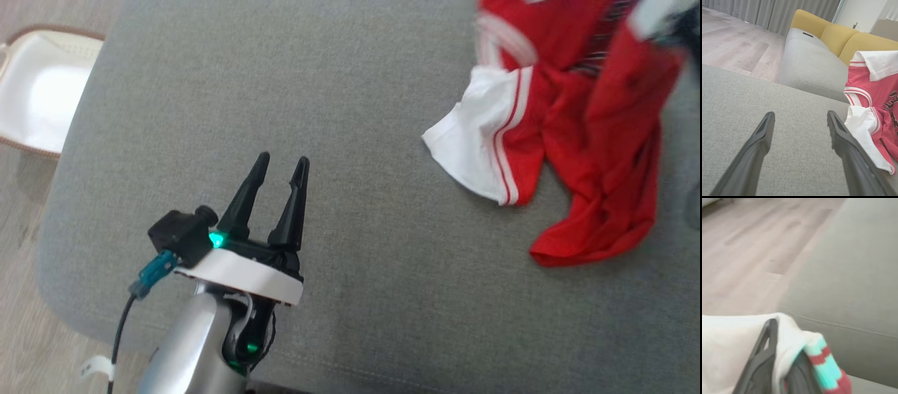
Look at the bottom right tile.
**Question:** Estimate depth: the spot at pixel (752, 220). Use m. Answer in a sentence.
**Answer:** In this image, the depth of the spot at pixel (752, 220) is roughly 2.08 metres.

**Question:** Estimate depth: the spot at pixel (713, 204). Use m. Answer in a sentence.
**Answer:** In this image, the depth of the spot at pixel (713, 204) is roughly 2.85 metres.

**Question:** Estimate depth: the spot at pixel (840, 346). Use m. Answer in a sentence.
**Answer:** In this image, the depth of the spot at pixel (840, 346) is roughly 0.44 metres.

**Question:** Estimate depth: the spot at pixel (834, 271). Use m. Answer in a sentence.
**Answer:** In this image, the depth of the spot at pixel (834, 271) is roughly 0.54 metres.

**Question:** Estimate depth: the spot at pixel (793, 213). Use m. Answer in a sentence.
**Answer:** In this image, the depth of the spot at pixel (793, 213) is roughly 2.11 metres.

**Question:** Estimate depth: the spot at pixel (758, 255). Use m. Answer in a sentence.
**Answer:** In this image, the depth of the spot at pixel (758, 255) is roughly 1.45 metres.

